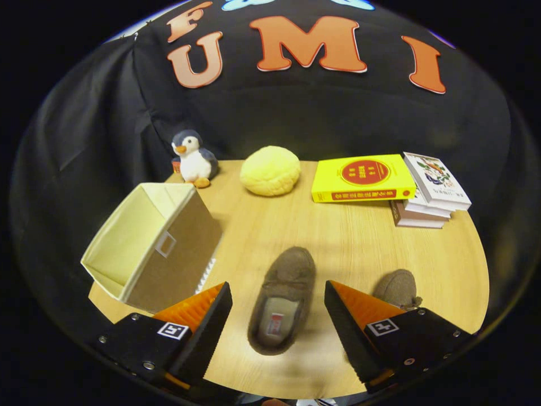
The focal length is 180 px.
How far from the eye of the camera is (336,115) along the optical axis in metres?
0.528

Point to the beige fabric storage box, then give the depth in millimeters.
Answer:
[154,248], 228 millimeters

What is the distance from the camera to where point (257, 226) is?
1.466 feet

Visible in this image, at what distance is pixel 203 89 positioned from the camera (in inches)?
23.68

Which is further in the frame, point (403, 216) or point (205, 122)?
point (205, 122)

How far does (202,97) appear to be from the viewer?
63.5 cm

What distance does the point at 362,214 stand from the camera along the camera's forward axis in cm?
42.1

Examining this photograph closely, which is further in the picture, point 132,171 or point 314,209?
point 132,171

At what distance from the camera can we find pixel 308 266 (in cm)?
27.4

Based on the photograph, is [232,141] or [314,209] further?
[232,141]

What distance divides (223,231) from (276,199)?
173 millimetres

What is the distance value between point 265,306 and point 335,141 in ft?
2.016

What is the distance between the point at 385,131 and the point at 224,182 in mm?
591

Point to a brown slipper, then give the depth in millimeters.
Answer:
(284, 301), 221 millimeters

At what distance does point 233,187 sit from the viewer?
0.582 m

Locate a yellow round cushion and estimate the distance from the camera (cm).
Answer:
(270,170), 45.5 cm

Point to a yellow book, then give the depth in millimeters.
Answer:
[362,177], 429 millimeters

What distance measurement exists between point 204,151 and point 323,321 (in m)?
0.613

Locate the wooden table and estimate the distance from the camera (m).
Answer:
(340, 237), 0.383 m

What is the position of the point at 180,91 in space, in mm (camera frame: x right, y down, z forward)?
(-429, -603, 638)

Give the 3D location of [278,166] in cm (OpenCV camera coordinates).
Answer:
(2.0, -10.5, 45.5)

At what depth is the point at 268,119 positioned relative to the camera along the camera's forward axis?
630mm

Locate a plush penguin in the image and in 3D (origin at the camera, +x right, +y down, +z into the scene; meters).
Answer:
(193,158), at (-0.251, -0.169, 0.552)
